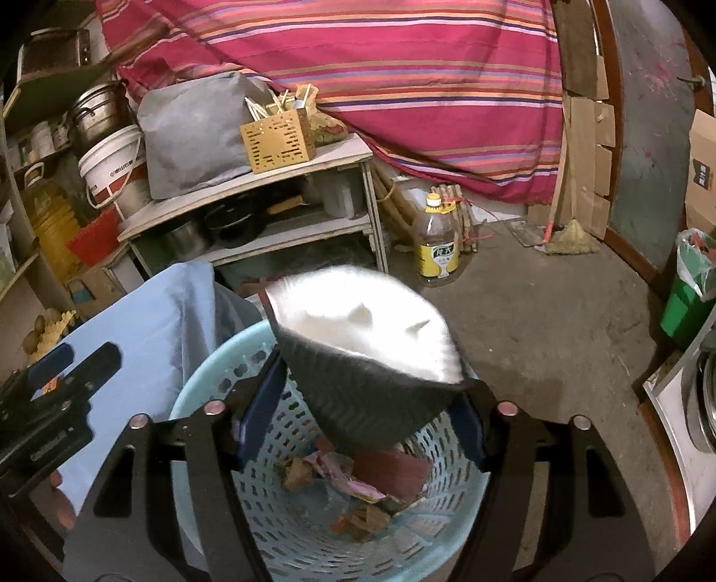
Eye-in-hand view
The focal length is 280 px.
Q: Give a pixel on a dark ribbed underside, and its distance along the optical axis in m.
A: (362, 399), 0.087 meters
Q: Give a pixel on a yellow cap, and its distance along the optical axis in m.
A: (433, 201), 0.862 meters
